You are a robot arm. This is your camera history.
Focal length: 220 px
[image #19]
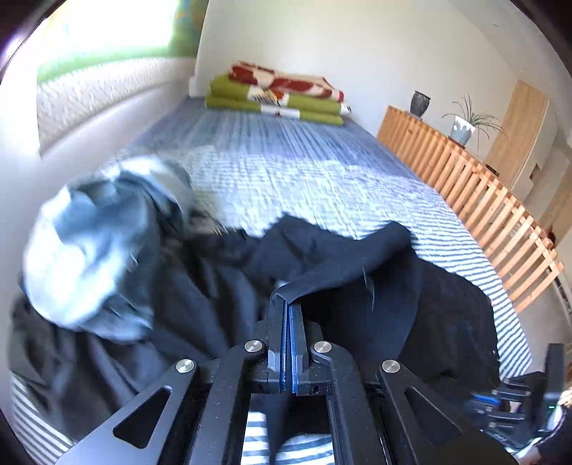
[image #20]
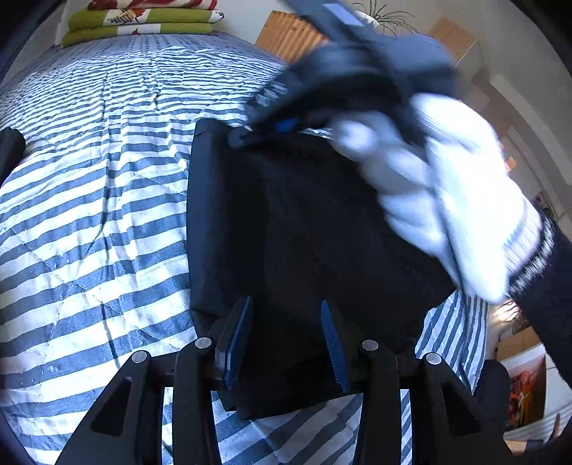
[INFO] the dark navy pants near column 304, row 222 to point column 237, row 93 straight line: 10.1 inches
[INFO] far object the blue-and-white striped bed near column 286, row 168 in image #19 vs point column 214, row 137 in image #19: Point column 214, row 137 in image #19
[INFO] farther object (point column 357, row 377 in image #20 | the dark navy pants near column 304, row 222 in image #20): The dark navy pants near column 304, row 222 in image #20
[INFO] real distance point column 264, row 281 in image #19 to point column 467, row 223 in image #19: 36.3 inches
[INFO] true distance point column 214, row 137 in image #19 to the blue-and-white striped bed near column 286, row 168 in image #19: 13.8 inches
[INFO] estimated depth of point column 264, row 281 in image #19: 11.9 inches
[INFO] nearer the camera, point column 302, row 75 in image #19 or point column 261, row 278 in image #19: Point column 261, row 278 in image #19
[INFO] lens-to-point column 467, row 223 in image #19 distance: 28.2 inches
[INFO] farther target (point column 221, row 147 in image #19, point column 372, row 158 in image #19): Point column 372, row 158 in image #19
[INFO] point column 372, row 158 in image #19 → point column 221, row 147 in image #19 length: 26.2 inches
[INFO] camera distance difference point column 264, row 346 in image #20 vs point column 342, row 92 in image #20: 1.4 inches
